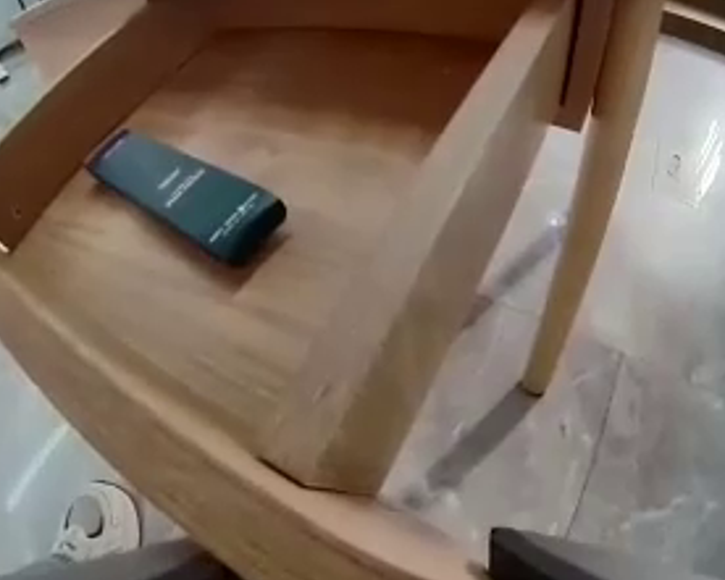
Depth to the spot at pixel <340, 337>, please.
Answer:
9.0 centimetres
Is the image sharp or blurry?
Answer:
Blurry
What depth would a depth sensor at the camera report for the spot at pixel <277, 358>?
Answer:
13.9 centimetres
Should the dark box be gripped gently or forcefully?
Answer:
Gently
What is the distance between the camera and the slanted table leg near <589, 195>?
Answer:
26.6 centimetres
How do the spot at pixel <723, 274> and the spot at pixel <340, 263> compare, which is closer to the camera?
Answer:
the spot at pixel <340, 263>
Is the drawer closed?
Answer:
No, the drawer is open.
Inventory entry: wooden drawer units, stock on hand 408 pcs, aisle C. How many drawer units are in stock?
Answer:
There are 408 pcs in stock.
